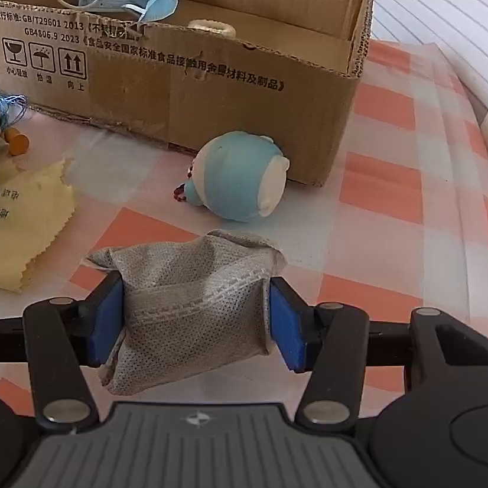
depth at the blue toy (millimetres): 210
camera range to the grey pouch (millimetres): 131
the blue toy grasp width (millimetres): 48
